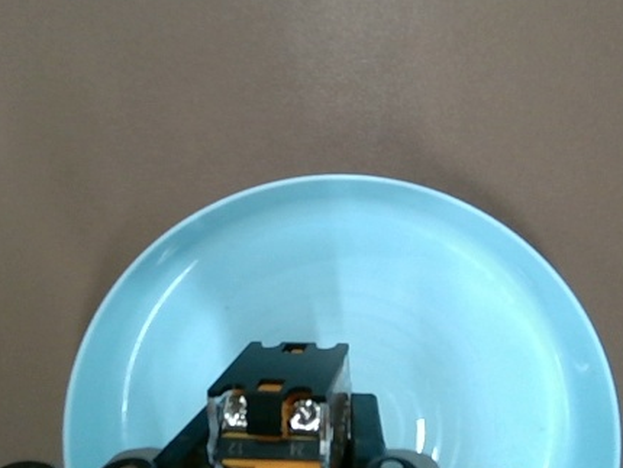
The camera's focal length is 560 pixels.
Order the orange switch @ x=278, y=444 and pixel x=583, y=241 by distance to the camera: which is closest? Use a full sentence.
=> Measured from the camera, the closer of the orange switch @ x=278, y=444 and pixel x=583, y=241 is the orange switch @ x=278, y=444.
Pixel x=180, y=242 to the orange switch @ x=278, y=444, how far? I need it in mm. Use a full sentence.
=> As the crow flies, pixel x=180, y=242 to the orange switch @ x=278, y=444 is 89 mm.
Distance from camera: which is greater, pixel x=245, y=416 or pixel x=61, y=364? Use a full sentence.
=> Ranking pixel x=245, y=416 and pixel x=61, y=364 by depth, the farther comes out as pixel x=61, y=364.
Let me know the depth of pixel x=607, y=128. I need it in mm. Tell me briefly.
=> In camera coordinates, pixel x=607, y=128 has a depth of 193 mm.
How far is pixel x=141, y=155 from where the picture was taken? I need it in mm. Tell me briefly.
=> The camera sees pixel x=141, y=155 at a depth of 201 mm.
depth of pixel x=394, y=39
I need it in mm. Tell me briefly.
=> In camera coordinates, pixel x=394, y=39 has a depth of 193 mm.
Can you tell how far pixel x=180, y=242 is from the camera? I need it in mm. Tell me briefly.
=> The depth at pixel x=180, y=242 is 188 mm.
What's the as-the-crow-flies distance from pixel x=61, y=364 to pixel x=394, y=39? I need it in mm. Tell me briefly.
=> The distance of pixel x=61, y=364 from pixel x=394, y=39 is about 169 mm.
